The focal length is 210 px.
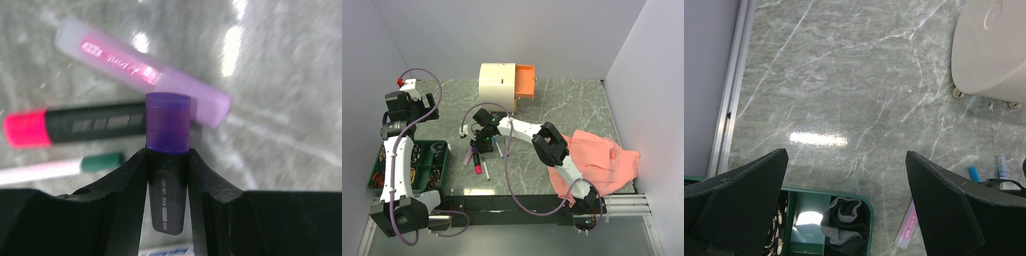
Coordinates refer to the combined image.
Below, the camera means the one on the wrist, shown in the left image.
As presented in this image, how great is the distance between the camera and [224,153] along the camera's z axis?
0.150 metres

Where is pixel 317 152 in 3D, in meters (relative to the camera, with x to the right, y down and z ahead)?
(0.098, 0.017, 0.143)

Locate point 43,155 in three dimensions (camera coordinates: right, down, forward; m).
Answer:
(-0.106, 0.023, 0.168)

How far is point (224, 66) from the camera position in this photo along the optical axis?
0.137m

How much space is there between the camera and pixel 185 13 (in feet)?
0.432

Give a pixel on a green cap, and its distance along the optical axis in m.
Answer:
[101, 162], 0.154 m

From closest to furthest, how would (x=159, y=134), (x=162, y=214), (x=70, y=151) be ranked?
(x=159, y=134)
(x=162, y=214)
(x=70, y=151)

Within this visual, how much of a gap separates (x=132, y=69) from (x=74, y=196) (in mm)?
84

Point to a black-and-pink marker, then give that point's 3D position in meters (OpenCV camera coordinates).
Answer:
[80,126], at (-0.064, -0.001, 0.142)

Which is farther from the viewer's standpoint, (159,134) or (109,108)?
(109,108)

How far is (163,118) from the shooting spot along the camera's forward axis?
0.374 feet

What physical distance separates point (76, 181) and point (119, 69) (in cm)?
10.2

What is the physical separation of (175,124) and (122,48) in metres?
0.059

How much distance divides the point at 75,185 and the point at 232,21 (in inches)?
6.66

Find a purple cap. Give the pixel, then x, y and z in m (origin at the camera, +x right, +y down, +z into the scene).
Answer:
(168, 128), at (-0.004, 0.001, 0.116)

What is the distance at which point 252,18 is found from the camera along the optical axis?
128 millimetres

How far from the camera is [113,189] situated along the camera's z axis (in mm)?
77

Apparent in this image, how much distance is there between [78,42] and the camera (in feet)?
0.424

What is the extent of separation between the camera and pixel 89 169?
0.157 metres

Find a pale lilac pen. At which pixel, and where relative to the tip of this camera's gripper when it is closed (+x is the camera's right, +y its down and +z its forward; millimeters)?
(139,74), offset (-16, -50, -22)

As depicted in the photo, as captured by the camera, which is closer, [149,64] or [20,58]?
[149,64]
